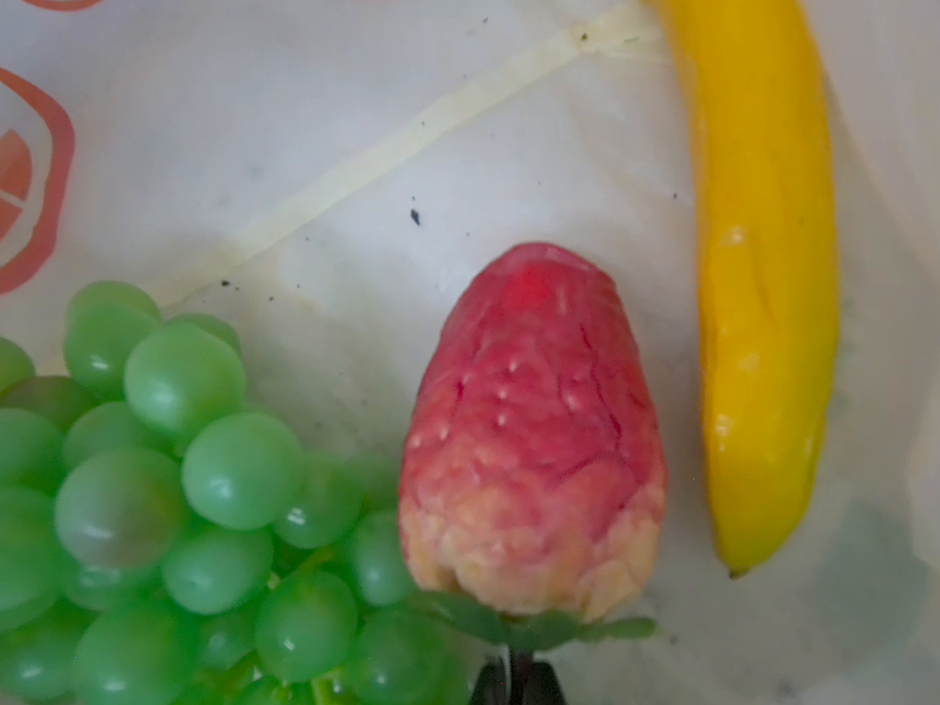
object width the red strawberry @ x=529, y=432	5 centimeters
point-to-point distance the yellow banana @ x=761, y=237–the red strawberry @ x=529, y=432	6 centimeters
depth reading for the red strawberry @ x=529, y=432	9 centimeters
